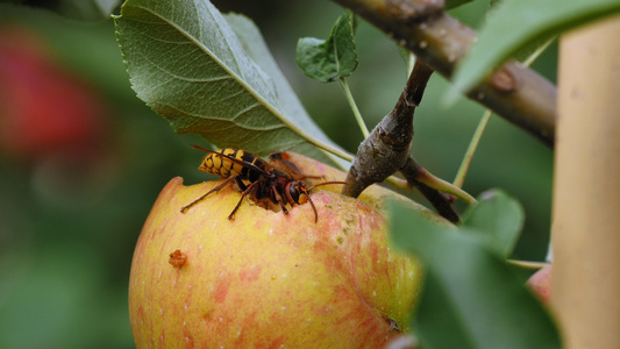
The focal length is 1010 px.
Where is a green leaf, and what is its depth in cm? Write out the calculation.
Position in the image: (329, 52)
Endpoints: (307, 75), (353, 16)
Size in pixels = √((353 − 307)² + (75 − 16)²) = 75 px
Physical size ≈ 1.9 cm
Distance = focal length × physical size ÷ size in pixels = 1010 × 1.9 ÷ 75 = 25.6 cm
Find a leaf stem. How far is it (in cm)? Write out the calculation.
Position in the image: (471, 149)
Endpoints: (456, 186), (489, 109)
Size in pixels = √((489 − 456)² + (186 − 109)²) = 84 px
Physical size ≈ 2.1 cm
Distance = focal length × physical size ÷ size in pixels = 1010 × 2.1 ÷ 84 = 25.2 cm
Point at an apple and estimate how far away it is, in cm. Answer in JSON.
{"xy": [541, 283], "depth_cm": 23.6}
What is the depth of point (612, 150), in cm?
16.1
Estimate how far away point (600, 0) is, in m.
0.145
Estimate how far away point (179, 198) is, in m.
0.232
